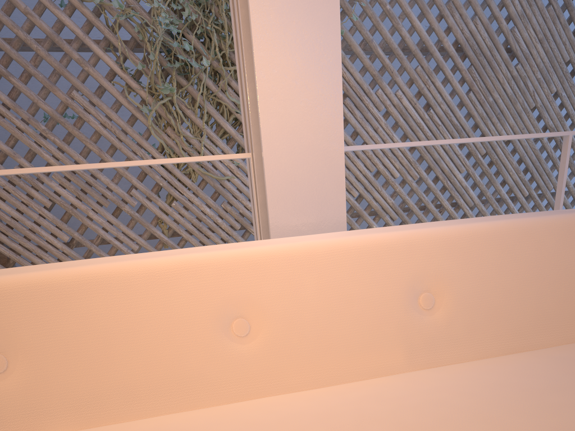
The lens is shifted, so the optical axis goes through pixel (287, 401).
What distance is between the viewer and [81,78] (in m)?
1.95

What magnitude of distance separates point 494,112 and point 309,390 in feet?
9.57

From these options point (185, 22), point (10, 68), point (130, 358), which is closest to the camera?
point (130, 358)

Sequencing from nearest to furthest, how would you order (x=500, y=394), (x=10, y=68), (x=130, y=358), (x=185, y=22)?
(x=500, y=394) → (x=130, y=358) → (x=185, y=22) → (x=10, y=68)

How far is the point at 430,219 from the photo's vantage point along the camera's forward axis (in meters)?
4.02

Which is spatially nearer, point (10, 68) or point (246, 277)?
point (246, 277)

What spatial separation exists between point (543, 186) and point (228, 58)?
205 cm

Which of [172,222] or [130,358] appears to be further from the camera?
[172,222]

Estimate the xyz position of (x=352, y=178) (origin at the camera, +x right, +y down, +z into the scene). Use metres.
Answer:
(0.34, -1.18, 2.45)

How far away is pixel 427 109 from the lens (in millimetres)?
2529

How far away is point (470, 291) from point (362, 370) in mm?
164

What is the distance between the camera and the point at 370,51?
2380 mm

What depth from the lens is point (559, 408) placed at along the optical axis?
1.28ft

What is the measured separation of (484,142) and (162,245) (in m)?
1.93

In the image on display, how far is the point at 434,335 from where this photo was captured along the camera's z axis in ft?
1.78

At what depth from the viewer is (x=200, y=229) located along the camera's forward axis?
2277mm

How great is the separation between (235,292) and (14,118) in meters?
2.02

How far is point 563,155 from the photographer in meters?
1.05

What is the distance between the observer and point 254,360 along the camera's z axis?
50cm

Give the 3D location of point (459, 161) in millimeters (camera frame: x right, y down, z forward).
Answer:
(980, -1368, 2640)

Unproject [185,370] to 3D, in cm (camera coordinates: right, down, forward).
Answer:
(-11, -3, 48)

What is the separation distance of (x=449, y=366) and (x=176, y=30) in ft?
6.59

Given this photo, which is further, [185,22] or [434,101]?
[434,101]
